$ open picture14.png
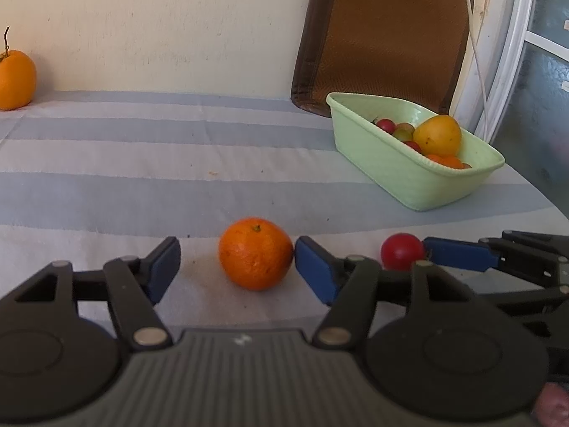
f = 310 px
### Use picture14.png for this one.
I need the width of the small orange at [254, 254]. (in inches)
1.5

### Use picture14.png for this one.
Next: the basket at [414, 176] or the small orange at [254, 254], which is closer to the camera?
small orange

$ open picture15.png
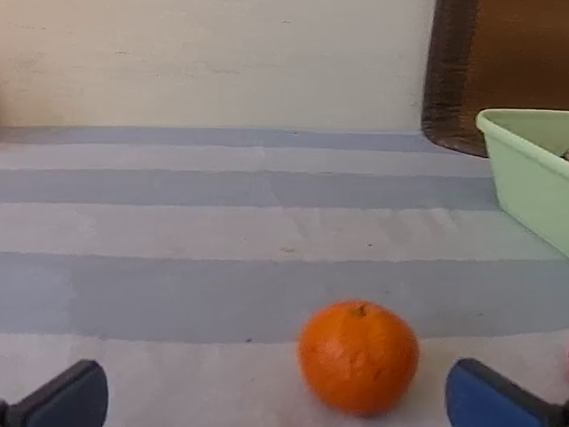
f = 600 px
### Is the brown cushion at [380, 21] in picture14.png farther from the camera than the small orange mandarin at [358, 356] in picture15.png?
yes

